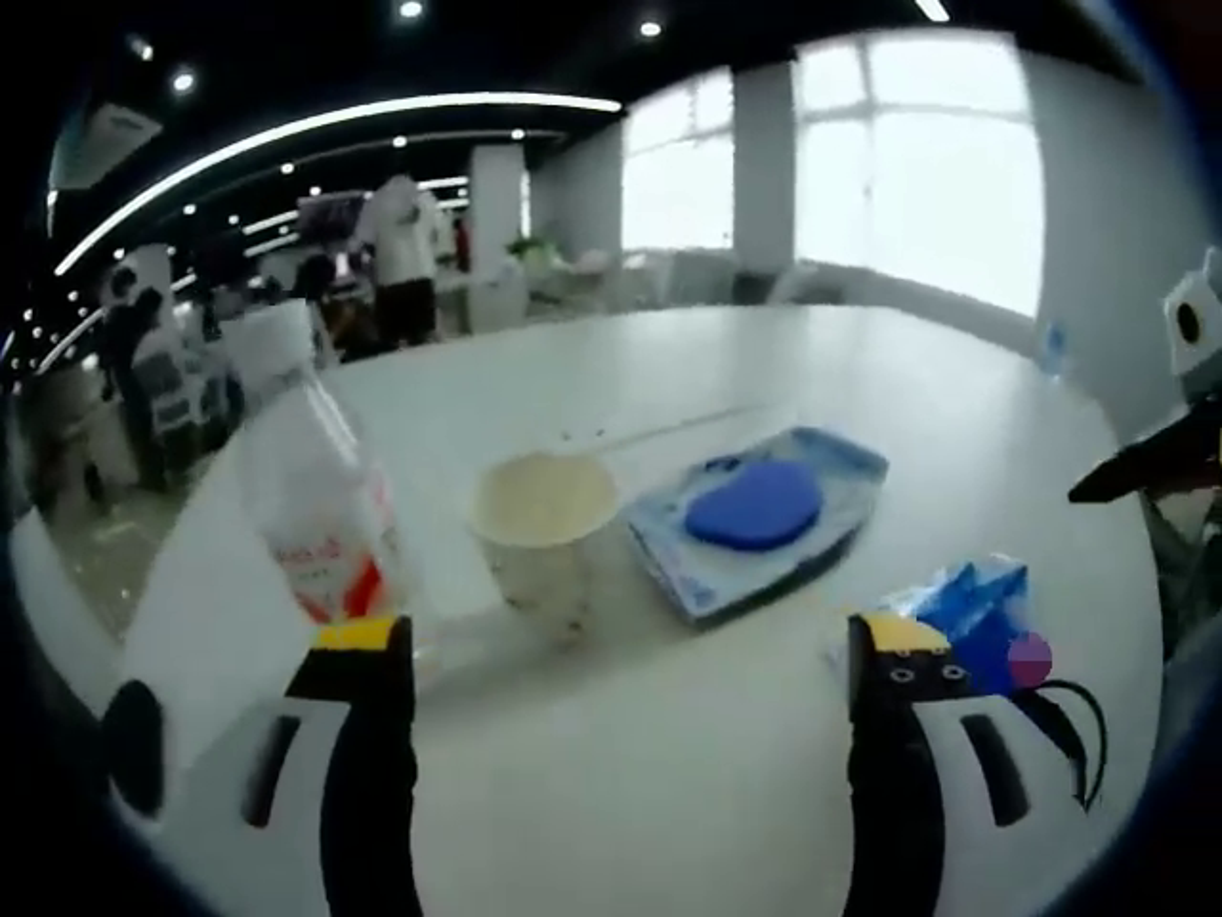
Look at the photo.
<question>If a tool sweeps the paper cup leftward in the camera image, does the paper cup get closer to the bottle at x=316, y=495?</question>
<answer>Yes.</answer>
<question>If you stood where the camera is, facing the same way, which way, right or left, would you turn your head to look straight at the bottle at x=316, y=495?</question>
<answer>Left.</answer>
<question>Suppose a lens blur is added that grows stronger with distance from the camera. Which of the bottle at x=316, y=495 or the paper cup would be less blurred?</question>
<answer>The bottle.</answer>
<question>To make the bottle at x=316, y=495 as far from the camera as the paper cup, which way would the bottle at x=316, y=495 need to move, toward the camera or away from the camera?</question>
<answer>Away from the camera.</answer>
